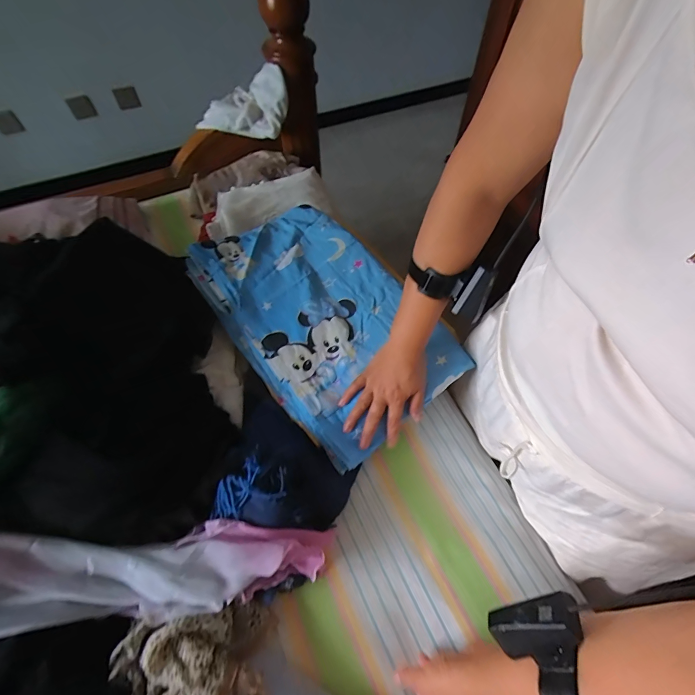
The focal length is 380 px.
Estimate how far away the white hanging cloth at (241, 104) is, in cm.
89.7
